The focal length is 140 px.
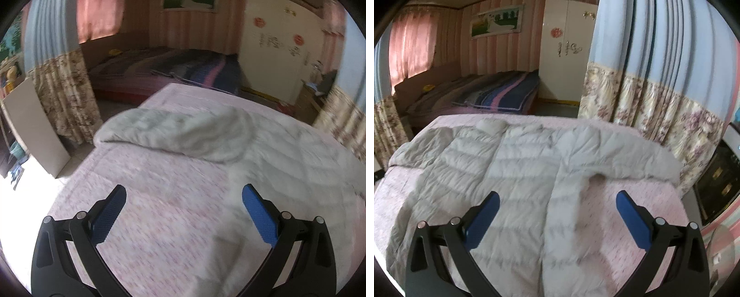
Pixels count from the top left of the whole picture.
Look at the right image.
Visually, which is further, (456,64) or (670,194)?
(456,64)

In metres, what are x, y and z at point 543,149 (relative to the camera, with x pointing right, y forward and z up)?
(-0.034, 0.325, 0.002)

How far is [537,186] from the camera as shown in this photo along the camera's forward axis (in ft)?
0.82

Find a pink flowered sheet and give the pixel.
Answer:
(644, 203)

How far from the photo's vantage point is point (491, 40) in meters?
2.10

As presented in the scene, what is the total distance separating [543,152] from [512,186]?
0.358 feet

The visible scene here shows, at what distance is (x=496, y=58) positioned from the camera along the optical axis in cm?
240.6

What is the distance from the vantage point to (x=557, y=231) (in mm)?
178

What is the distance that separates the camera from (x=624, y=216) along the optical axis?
0.09m

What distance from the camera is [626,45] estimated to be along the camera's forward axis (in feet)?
1.22

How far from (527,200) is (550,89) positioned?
2504 mm

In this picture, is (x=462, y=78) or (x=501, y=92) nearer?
(x=501, y=92)

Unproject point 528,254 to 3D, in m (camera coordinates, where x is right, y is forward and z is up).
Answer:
(-0.041, 0.152, -0.144)

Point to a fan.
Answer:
(722, 247)

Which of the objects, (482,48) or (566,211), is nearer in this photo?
(566,211)

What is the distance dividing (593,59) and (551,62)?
2018 millimetres

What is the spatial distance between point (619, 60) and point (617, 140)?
326mm

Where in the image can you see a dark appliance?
[717, 183]

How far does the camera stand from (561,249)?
0.523ft

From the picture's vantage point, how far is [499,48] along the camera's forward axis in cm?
226.8

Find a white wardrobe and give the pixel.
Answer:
[566,52]
